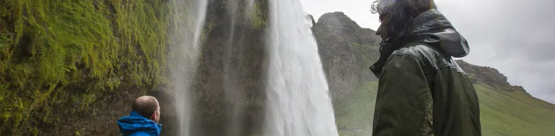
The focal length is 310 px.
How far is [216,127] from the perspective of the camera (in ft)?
71.3

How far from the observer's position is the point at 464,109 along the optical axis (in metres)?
1.64

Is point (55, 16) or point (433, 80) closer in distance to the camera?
point (433, 80)

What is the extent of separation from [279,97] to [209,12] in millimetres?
7488

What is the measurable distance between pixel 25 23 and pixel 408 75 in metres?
7.35

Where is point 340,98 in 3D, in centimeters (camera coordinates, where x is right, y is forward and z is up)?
(911, 4434, -440)

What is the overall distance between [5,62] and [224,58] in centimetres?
1538

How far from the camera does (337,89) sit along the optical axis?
44.3 metres

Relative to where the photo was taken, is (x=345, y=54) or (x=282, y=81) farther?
(x=345, y=54)

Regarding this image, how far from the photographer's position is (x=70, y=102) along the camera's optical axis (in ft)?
27.4

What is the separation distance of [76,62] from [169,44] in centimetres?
626

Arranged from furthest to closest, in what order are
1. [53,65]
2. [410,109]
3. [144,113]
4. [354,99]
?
[354,99] > [53,65] > [144,113] > [410,109]

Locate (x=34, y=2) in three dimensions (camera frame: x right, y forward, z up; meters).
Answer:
(-5.09, 6.45, 1.37)

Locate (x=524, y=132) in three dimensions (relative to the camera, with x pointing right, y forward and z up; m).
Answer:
(37.82, 47.09, -9.87)

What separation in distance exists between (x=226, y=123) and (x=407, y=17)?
21.1m

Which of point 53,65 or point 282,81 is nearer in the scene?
point 53,65

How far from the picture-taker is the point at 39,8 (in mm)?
6559

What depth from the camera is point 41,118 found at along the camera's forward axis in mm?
7488

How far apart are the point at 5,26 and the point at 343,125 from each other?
34.8 m

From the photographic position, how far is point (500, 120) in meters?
51.9

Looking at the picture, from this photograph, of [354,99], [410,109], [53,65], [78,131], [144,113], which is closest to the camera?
[410,109]

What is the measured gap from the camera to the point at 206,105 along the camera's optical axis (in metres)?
19.9

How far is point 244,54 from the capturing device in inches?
856
